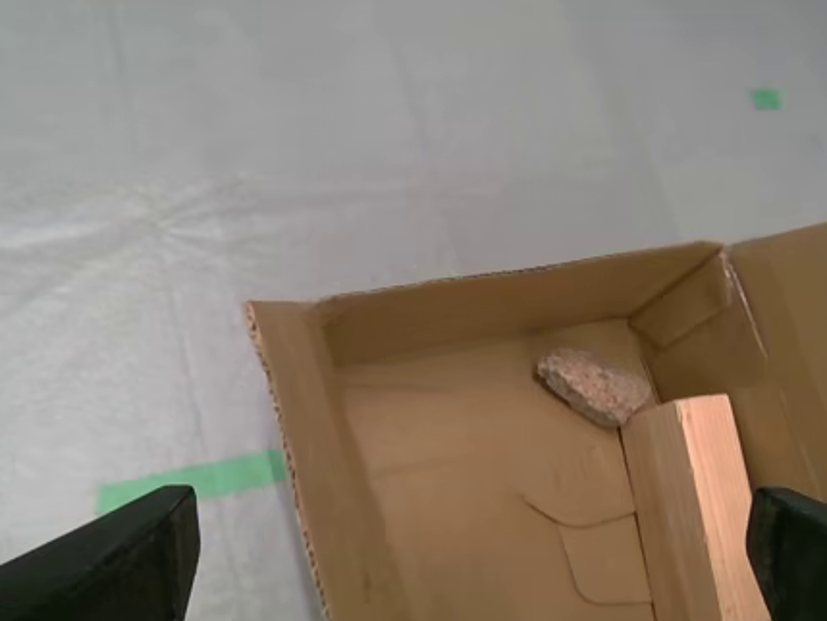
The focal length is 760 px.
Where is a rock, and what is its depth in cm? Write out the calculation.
Pixel: (598, 388)
Opposite edges: (539, 361), (636, 409)
Apparent size = √((636 − 539)² + (409 − 361)²) = 108 px
Physical size ≈ 6.4 cm
Distance = focal length × physical size ÷ apparent size = 760 × 6.4 ÷ 108 = 45.0 cm
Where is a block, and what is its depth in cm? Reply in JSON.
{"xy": [683, 446], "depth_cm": 41.0}
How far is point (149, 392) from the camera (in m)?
0.42
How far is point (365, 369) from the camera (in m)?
0.45
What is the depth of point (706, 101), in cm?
58.3
